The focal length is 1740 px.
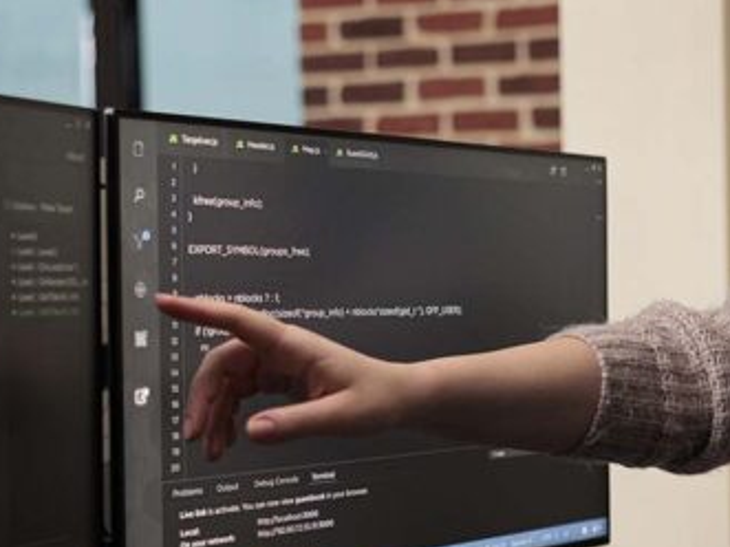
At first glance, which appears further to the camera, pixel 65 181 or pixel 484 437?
pixel 484 437

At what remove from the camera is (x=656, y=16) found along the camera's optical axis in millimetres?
3072

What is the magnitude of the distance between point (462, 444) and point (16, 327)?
49 centimetres

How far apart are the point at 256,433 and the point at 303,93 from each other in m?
2.92

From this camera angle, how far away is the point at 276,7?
452 cm

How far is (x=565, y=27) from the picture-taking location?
319 cm

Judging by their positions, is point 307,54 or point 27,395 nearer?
point 27,395

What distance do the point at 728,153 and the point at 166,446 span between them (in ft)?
6.25

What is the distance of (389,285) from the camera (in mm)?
1424

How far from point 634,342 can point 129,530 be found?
0.50 m

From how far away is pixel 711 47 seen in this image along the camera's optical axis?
301 cm

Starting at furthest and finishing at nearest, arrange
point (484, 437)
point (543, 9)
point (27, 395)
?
point (543, 9)
point (484, 437)
point (27, 395)

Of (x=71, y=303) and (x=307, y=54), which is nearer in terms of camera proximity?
(x=71, y=303)

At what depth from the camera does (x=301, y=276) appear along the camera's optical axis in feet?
4.46

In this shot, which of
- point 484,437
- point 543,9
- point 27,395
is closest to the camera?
point 27,395

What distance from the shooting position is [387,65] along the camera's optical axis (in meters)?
3.93

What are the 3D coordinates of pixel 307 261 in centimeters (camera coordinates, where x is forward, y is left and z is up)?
(136, 4, 1)

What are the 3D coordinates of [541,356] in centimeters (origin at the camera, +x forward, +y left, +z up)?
(146, -15, -7)

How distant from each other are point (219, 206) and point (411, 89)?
262 cm

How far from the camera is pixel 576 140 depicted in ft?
10.4

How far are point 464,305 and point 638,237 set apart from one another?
5.33 feet

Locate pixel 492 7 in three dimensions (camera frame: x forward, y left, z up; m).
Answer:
(3.80, -0.28, 0.57)

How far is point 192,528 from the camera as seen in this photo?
1.30 metres
